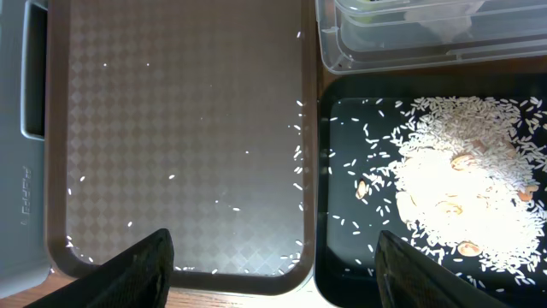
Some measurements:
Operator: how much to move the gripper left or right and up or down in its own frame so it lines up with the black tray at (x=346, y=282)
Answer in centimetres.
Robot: Shift 7 centimetres right and 14 centimetres down.
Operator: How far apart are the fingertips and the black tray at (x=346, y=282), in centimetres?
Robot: Estimated at 19 centimetres.
